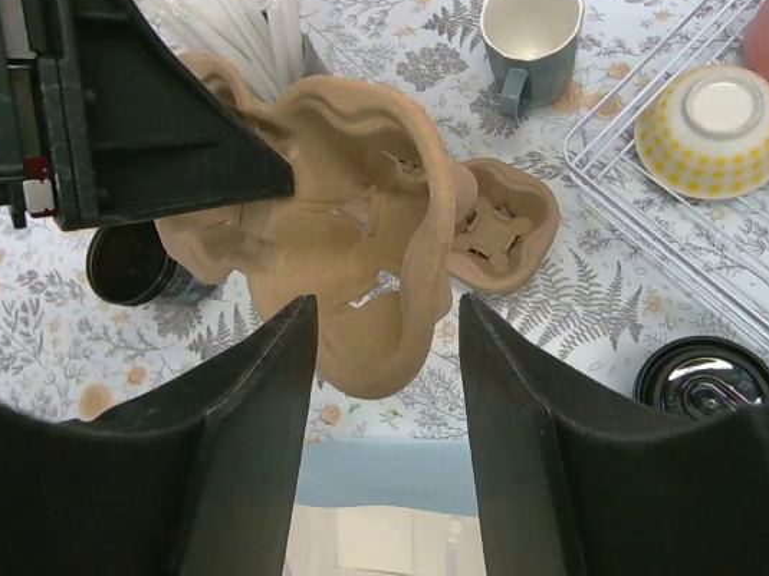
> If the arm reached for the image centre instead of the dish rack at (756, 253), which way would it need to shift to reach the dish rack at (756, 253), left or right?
Right.
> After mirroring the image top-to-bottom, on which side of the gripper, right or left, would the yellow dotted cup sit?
Right.
